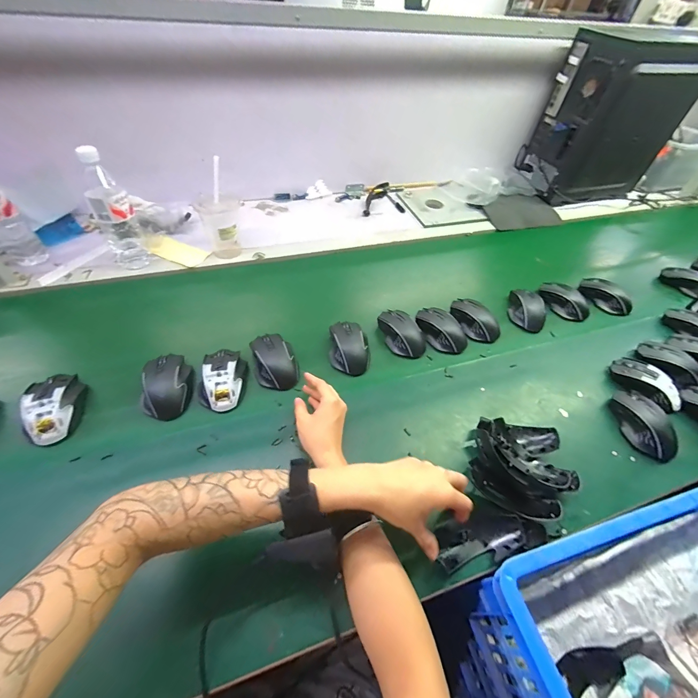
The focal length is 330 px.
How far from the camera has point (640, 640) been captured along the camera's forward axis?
43.6 centimetres

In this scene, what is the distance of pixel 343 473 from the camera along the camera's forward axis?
35.6cm

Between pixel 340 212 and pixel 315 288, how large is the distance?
0.282 metres

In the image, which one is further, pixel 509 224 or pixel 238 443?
pixel 509 224

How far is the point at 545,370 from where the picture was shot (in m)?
0.628

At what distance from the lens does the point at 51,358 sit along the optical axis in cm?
65.0

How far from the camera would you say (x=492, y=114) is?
0.962 metres

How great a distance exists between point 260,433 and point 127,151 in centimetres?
79.3

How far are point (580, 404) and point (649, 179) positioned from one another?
110.8cm

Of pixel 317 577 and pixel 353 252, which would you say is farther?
pixel 353 252

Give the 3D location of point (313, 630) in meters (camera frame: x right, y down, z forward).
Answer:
(-0.039, 0.316, 0.371)

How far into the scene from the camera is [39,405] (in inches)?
19.28

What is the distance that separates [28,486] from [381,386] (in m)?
0.534

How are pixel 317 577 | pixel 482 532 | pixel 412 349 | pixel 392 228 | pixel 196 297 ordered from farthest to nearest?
pixel 392 228
pixel 196 297
pixel 412 349
pixel 482 532
pixel 317 577

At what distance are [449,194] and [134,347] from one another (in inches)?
38.23

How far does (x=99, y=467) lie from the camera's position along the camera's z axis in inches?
18.38

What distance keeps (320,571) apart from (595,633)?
367 mm

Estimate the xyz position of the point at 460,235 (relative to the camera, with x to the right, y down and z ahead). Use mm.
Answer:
(306, -309, 906)

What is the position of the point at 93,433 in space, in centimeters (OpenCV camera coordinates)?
(-38.5, 12.7, 50.0)

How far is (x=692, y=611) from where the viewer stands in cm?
44.5

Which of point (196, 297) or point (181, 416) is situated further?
point (196, 297)

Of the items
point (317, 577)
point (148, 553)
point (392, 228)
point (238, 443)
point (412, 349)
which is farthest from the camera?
point (392, 228)

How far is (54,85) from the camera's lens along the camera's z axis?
2.019 ft
